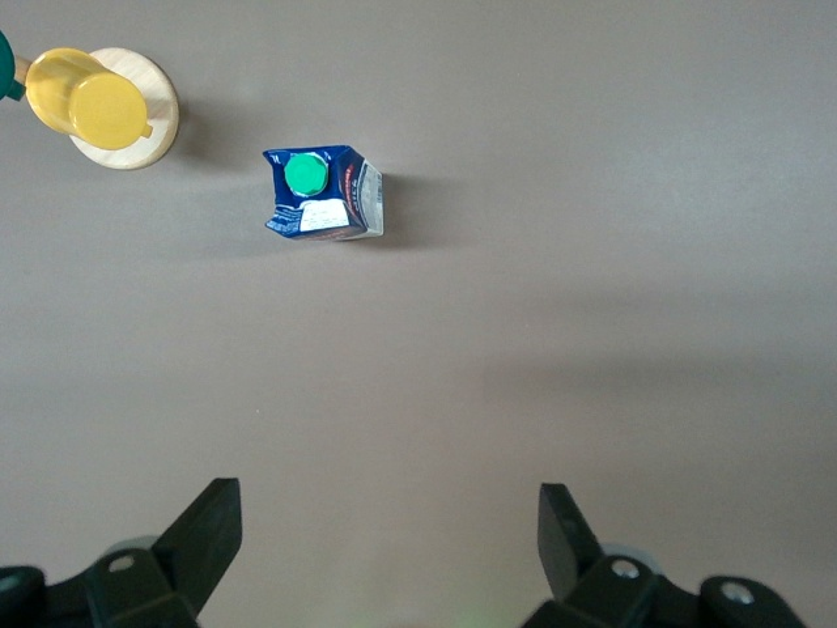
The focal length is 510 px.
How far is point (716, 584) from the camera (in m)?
0.097
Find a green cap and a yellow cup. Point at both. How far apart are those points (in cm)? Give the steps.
Green cap: pixel (306, 170), depth ≈ 39.1 cm
Yellow cup: pixel (76, 97), depth ≈ 42.0 cm
Gap in the image plane ≈ 21.2 cm
Depth gap = 42.0 - 39.1 = 2.9 cm
Distance = sqrt(gap in the image plane^2 + depth gap^2) = sqrt(21.2^2 + 2.9^2) = 21.4 cm
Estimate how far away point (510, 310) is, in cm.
60.6
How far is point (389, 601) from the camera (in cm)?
67.4
